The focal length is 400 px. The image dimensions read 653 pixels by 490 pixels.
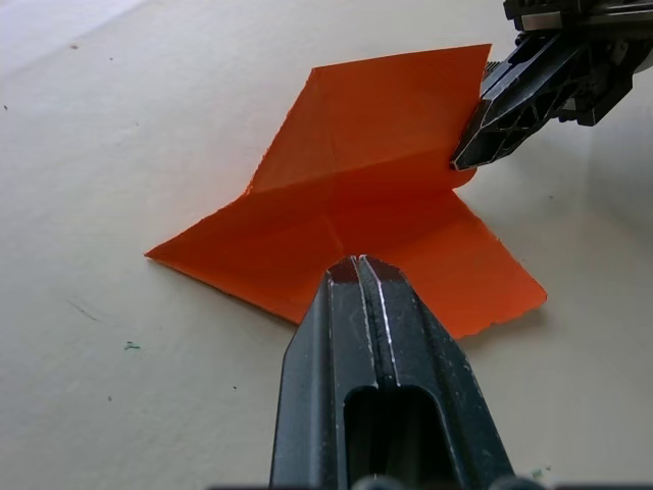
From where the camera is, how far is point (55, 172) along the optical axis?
16.6 cm

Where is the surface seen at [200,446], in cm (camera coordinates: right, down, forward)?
(-3.9, 6.2, 12.2)

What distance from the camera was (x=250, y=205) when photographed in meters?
0.139

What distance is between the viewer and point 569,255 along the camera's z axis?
0.632 feet

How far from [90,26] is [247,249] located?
0.582 ft

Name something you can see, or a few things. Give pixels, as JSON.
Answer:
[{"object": "paper", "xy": [389, 184]}]

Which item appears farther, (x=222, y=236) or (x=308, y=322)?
(x=222, y=236)

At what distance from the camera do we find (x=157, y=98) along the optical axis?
0.203 metres

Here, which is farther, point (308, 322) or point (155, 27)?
point (155, 27)

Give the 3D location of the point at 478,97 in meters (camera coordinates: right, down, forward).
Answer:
(0.061, -0.059, 0.162)

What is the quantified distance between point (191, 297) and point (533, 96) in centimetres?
15.4

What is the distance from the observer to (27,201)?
155mm

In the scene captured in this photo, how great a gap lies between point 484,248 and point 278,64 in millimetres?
158

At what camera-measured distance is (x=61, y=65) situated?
0.662 ft

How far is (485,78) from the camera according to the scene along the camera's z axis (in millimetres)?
179

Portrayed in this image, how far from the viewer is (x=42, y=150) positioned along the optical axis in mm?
170

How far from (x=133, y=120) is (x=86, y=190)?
1.81 inches

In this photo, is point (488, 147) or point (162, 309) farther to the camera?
point (488, 147)
